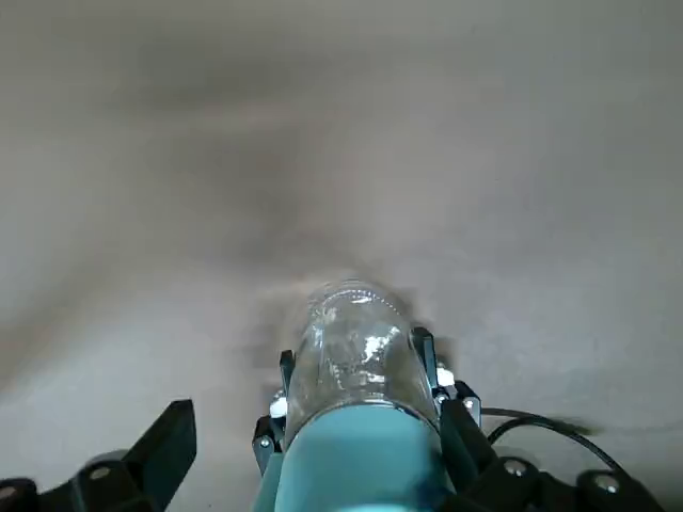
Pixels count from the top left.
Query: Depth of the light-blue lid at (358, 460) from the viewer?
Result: Approx. 137mm
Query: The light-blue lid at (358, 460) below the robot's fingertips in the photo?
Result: Yes
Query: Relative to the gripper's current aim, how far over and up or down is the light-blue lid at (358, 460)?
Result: Right 14mm / down 10mm
